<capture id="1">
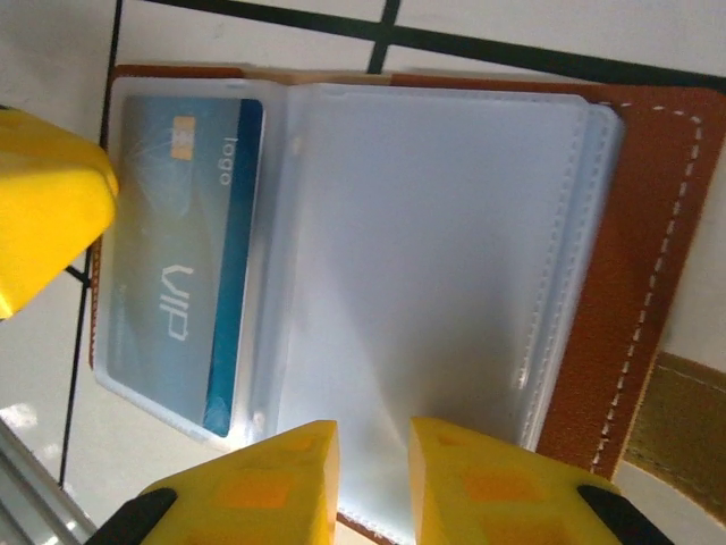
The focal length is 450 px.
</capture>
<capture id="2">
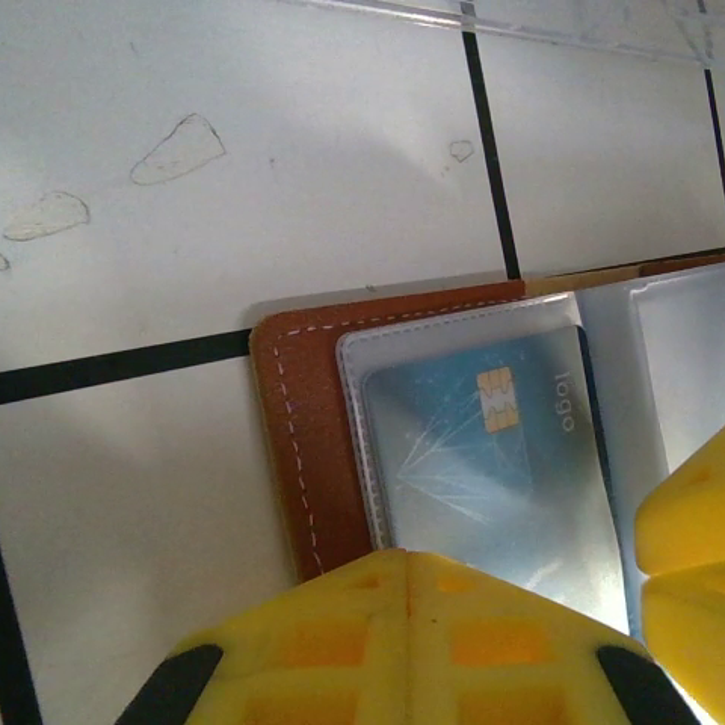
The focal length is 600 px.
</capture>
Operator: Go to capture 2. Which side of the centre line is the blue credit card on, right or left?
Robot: right
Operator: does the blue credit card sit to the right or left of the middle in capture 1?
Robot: left
